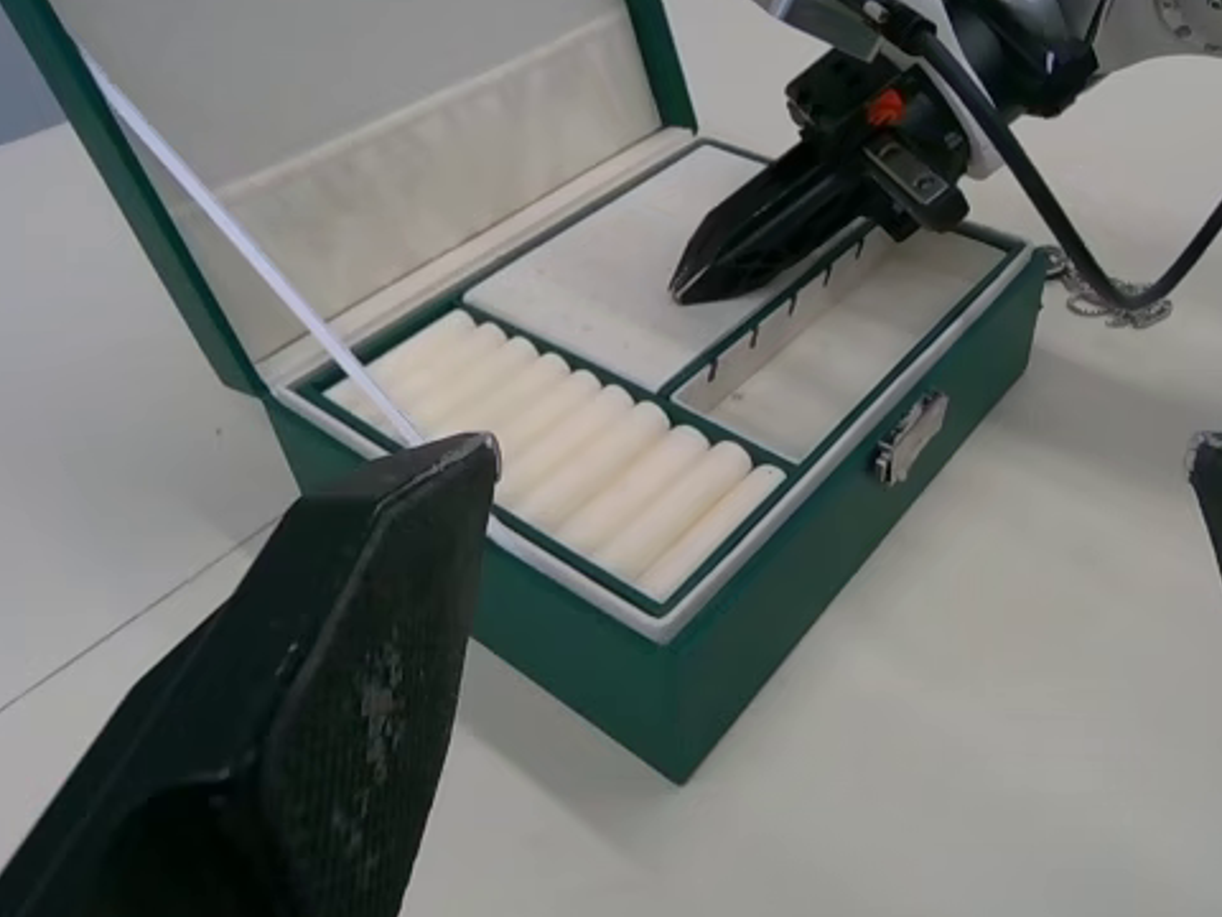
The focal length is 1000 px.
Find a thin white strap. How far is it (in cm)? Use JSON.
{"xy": [123, 103], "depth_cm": 26.8}
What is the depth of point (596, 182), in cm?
42.6
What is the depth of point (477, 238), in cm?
39.3
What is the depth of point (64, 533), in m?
0.349
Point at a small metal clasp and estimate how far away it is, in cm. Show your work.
Position in the image: (897, 452)
Opposite edges: (881, 479), (940, 392)
Apparent size = √((940 - 881)² + (479 - 392)²) = 105 px
Physical size ≈ 3.4 cm
Distance = focal length · physical size / apparent size = 1000 · 3.4 / 105 = 32.4 cm
